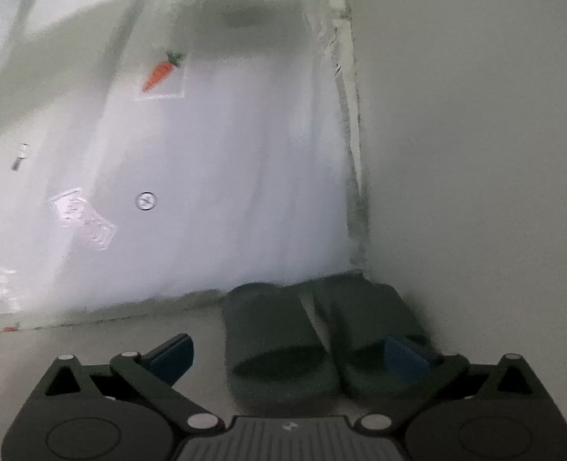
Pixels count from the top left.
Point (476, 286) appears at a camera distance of 21.0 cm.
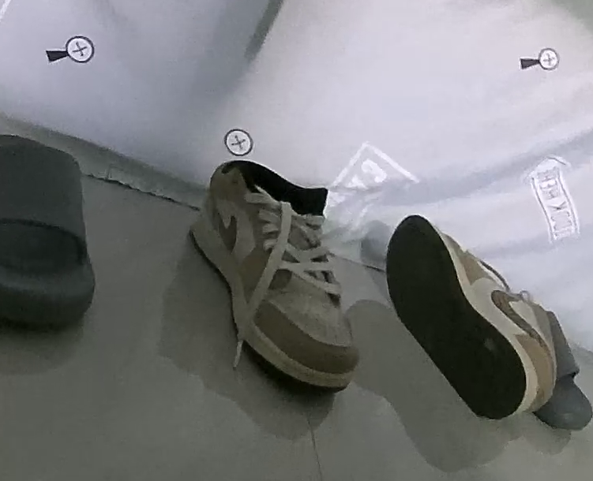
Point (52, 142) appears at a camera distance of 56.6 cm.
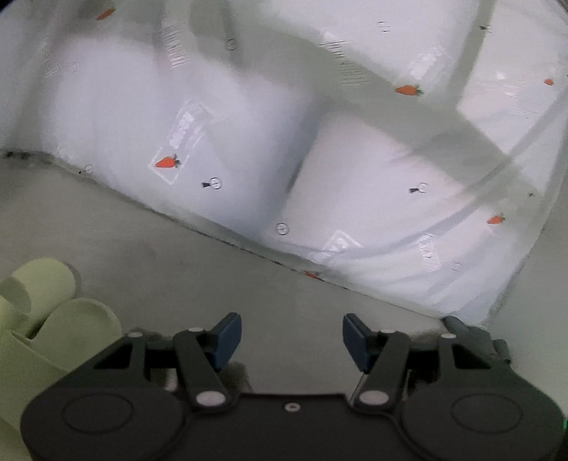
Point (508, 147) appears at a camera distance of 58.0 cm.
